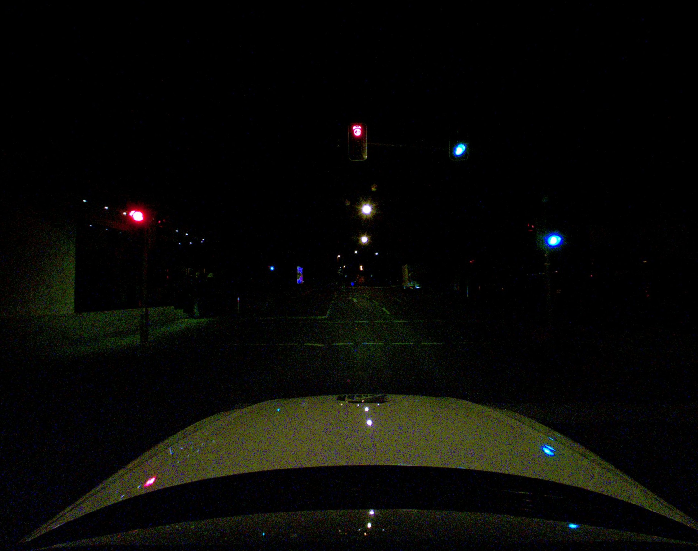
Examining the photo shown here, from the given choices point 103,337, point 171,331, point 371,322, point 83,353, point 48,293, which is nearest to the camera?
point 83,353

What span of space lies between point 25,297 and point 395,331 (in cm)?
835

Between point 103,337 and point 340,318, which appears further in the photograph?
point 340,318

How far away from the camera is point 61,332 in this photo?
23.7 feet

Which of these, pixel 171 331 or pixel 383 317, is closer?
pixel 171 331

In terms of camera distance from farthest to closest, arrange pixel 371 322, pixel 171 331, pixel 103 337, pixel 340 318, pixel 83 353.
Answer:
pixel 340 318, pixel 371 322, pixel 171 331, pixel 103 337, pixel 83 353

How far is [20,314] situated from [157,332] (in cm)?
289

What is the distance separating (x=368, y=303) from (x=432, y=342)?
12.3 meters

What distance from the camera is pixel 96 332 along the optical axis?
813 centimetres

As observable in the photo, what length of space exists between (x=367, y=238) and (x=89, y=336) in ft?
140

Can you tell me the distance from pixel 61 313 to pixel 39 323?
51 cm

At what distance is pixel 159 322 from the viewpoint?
415 inches

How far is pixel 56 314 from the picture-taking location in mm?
7139

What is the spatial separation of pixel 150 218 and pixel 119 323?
314 cm

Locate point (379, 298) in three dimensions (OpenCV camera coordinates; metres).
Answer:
(2.46, 1.78, 23.87)

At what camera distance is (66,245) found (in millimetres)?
7374

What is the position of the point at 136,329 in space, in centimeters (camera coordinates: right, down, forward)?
(-624, 157, 943)

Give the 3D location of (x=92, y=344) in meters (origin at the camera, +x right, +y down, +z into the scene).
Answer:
(-5.82, 1.56, 7.30)

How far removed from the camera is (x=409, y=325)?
1007cm

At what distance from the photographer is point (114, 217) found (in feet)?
27.4

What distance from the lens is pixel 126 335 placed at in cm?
849

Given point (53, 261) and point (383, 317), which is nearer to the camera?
point (53, 261)

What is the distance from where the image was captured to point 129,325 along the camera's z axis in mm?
9221
